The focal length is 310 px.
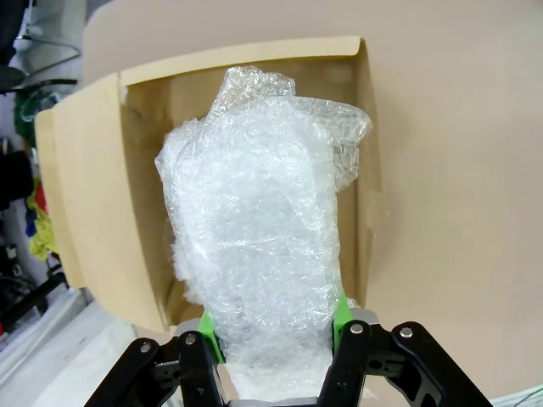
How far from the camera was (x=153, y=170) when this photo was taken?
10.36 inches

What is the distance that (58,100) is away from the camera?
3.611 feet

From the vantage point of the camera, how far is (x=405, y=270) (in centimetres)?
30.4

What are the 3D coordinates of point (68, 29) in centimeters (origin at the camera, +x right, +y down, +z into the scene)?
(-107.9, -93.6, 115.1)

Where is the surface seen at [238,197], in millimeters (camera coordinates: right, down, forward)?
(-11, -4, 96)

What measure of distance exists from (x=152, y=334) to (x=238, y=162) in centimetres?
40.0

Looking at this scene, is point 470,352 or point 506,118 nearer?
point 506,118

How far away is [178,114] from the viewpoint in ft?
0.950

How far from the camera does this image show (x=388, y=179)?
279 millimetres

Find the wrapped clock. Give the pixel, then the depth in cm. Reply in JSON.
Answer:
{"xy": [263, 212], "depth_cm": 9.9}

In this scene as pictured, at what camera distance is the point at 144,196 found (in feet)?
0.821

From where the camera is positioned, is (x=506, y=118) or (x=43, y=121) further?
(x=43, y=121)

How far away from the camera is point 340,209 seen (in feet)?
0.964

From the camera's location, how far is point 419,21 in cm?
22.8

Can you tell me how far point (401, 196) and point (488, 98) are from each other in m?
0.135

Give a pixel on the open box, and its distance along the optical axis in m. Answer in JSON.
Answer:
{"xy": [92, 186], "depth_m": 0.250}

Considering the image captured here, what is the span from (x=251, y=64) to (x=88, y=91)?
153mm

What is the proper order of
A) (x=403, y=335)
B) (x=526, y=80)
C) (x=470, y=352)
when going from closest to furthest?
1. (x=403, y=335)
2. (x=526, y=80)
3. (x=470, y=352)

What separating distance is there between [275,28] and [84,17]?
152.1cm
